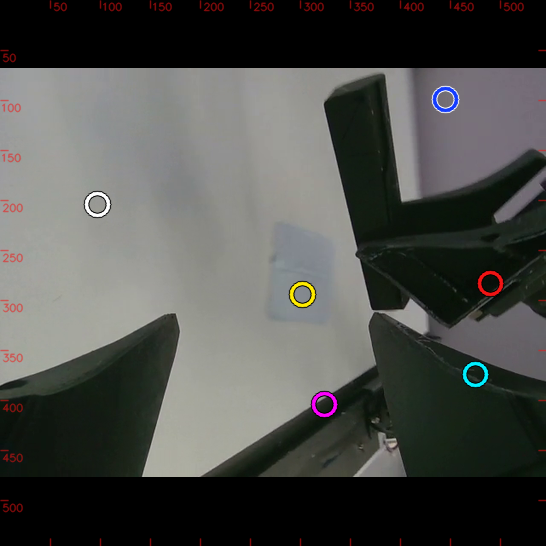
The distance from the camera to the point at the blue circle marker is 80.6 cm.
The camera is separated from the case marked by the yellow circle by 49.4 cm.
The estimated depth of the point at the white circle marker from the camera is 29.5 cm.
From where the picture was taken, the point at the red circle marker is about 20.3 cm away.
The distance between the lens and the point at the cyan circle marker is 8.0 cm.
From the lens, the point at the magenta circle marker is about 52.6 cm away.
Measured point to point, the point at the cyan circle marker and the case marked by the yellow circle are 41.4 cm apart.
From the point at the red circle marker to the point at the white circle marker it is 31.2 cm.
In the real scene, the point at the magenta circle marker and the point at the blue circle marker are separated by 77.0 cm, point to point.
